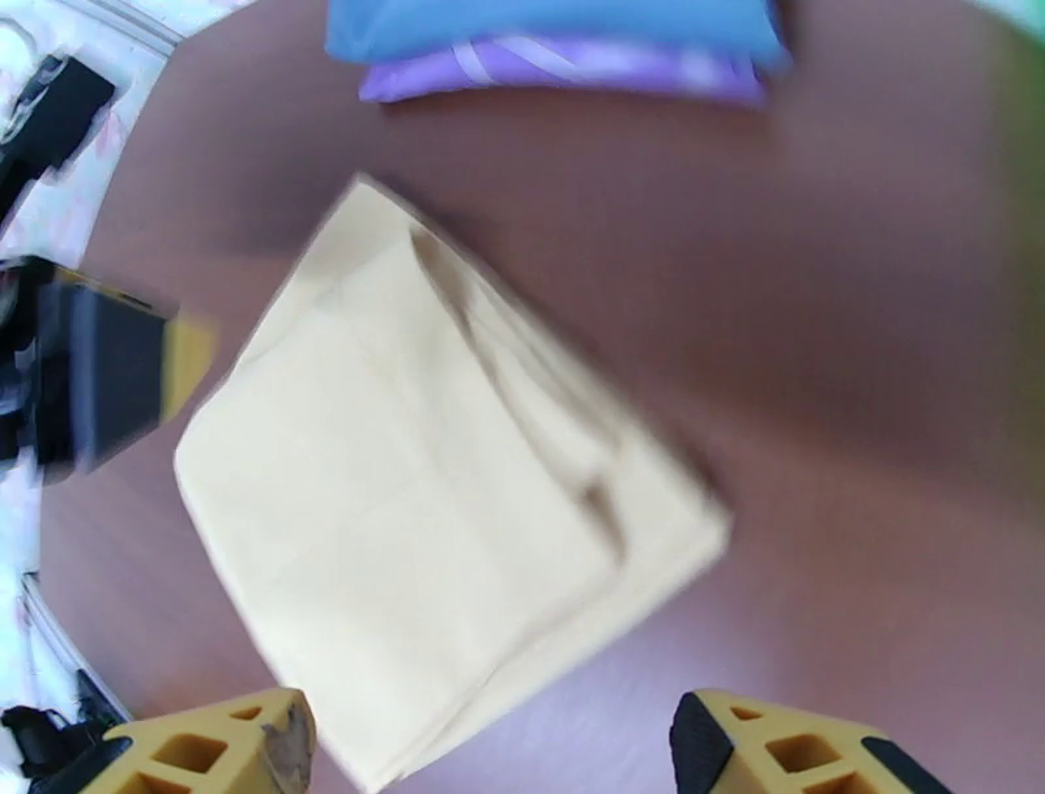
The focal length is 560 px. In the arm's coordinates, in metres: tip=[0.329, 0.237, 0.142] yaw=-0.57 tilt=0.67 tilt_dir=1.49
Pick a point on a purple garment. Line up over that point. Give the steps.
Purple garment: pixel (562, 68)
Spot straight below the gripper: (633, 586)
Gap right in the image ≈ -0.015 m
Gap up in the image ≈ 0.238 m
Image right, in the arm's axes = (cos(yaw), sin(yaw)) = (cos(-0.57), sin(-0.57)) = (0.842, -0.540)
Image up, in the arm's axes = (-sin(yaw), cos(yaw)) = (0.540, 0.842)
Move = gap right · image right + gap up · image up = -0.015 · (0.842, -0.540) + 0.238 · (0.540, 0.842) = (0.116, 0.208) m
New position = tip + move = (0.329, 0.237) + (0.116, 0.208) = (0.445, 0.445) m
Length of the move = √(0.116² + 0.208²) = 0.238 m
Lined up before moving (within 0.02 m)? 0.238 ≥ 0.02, so no
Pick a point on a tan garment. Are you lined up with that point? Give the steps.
Tan garment: pixel (418, 523)
Spot straight below the gripper: (633, 586)
Gap right in the image ≈ -0.091 m
Gap up in the image ≈ 0.026 m
Image right, in the arm's axes = (cos(yaw), sin(yaw)) = (cos(-0.57), sin(-0.57)) = (0.842, -0.540)
Image up, in the arm's axes = (-sin(yaw), cos(yaw)) = (0.540, 0.842)
Move = gap right · image right + gap up · image up = -0.091 · (0.842, -0.540) + 0.026 · (0.540, 0.842) = (-0.063, 0.071) m
New position = tip + move = (0.329, 0.237) + (-0.063, 0.071) = (0.266, 0.308) m
Length of the move = √((-0.063)² + 0.071²) = 0.095 m
Lined up (within 0.02 m)? 0.095 ≥ 0.02, so no
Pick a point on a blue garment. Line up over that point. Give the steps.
Blue garment: pixel (549, 20)
Spot straight below the gripper: (633, 586)
Gap right in the image ≈ -0.012 m
Gap up in the image ≈ 0.251 m
Image right, in the arm's axes = (cos(yaw), sin(yaw)) = (cos(-0.57), sin(-0.57)) = (0.842, -0.540)
Image up, in the arm's axes = (-sin(yaw), cos(yaw)) = (0.540, 0.842)
Move = gap right · image right + gap up · image up = -0.012 · (0.842, -0.540) + 0.251 · (0.540, 0.842) = (0.125, 0.218) m
New position = tip + move = (0.329, 0.237) + (0.125, 0.218) = (0.454, 0.455) m
Length of the move = √(0.125² + 0.218²) = 0.251 m
Lined up before moving (within 0.02 m)? 0.251 ≥ 0.02, so no
